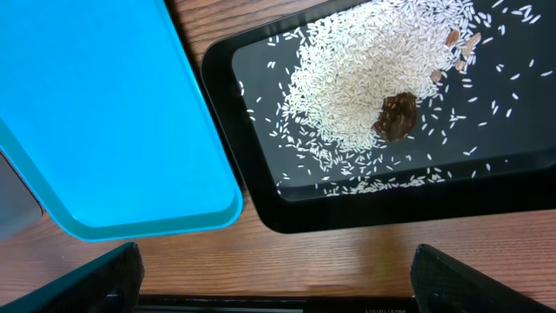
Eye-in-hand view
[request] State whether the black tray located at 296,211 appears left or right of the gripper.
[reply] Right
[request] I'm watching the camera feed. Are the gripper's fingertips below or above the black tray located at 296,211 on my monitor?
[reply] Below
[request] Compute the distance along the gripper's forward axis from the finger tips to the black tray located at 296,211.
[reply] 17.8 cm
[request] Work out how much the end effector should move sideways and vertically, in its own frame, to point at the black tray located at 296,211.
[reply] 2.1 cm right / 10.9 cm down
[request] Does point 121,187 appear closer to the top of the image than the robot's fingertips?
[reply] Yes
